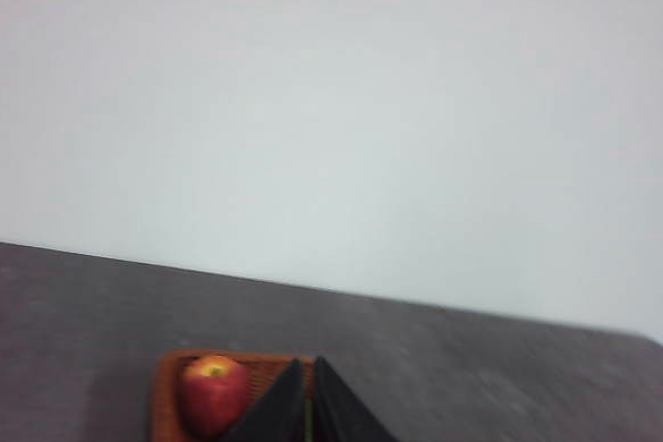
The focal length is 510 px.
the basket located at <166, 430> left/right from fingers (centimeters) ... left by 12.2
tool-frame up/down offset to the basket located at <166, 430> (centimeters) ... down by 22.6
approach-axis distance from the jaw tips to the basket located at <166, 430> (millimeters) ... 251
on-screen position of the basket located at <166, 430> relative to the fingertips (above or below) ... below
